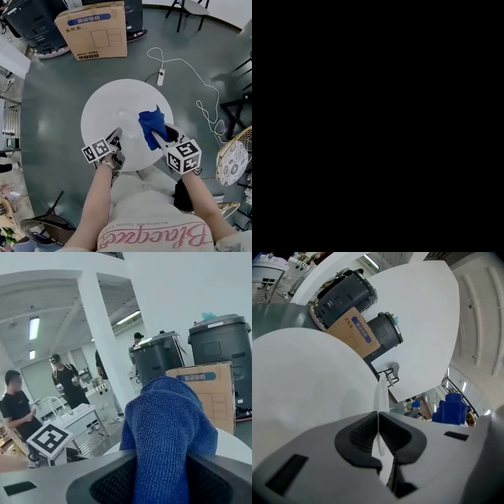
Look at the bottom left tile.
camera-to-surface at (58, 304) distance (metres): 2.66
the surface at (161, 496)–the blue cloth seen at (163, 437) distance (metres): 0.04
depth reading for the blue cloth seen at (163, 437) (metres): 0.08
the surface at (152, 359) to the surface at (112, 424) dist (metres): 1.39
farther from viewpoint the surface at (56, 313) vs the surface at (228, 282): surface at (56, 313)
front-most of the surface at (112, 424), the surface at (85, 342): surface at (112, 424)
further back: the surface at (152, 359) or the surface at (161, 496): surface at (152, 359)
